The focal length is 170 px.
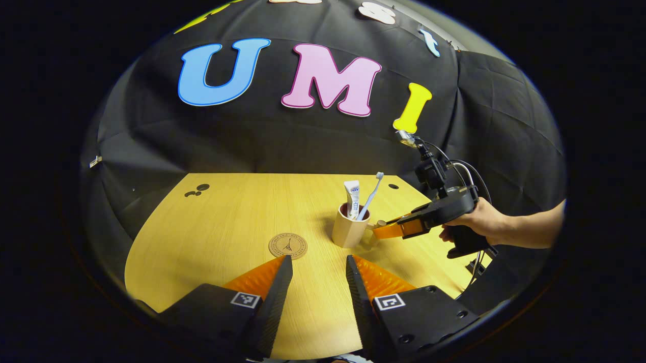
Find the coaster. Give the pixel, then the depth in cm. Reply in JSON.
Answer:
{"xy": [287, 246], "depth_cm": 34.5}

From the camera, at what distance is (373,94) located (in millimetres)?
569

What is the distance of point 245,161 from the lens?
2.049ft

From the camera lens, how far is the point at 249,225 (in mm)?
384

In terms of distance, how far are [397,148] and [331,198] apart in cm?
46.7

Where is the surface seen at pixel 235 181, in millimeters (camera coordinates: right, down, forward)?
(-343, -1, 577)

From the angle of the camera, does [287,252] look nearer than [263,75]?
Yes

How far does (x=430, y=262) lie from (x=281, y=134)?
2.271ft

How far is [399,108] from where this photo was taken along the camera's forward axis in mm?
625

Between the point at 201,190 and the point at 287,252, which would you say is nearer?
the point at 287,252

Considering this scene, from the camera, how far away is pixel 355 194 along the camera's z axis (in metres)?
0.360

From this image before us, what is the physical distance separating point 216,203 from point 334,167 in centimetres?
52.3

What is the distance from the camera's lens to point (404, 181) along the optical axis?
0.889 meters

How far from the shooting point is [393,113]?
0.636 meters

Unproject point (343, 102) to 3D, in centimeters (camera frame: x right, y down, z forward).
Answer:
(8.1, -35.1, 56.5)

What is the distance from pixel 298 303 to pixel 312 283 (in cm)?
6.0

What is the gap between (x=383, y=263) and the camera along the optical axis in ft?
1.068

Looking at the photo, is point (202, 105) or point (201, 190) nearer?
point (202, 105)
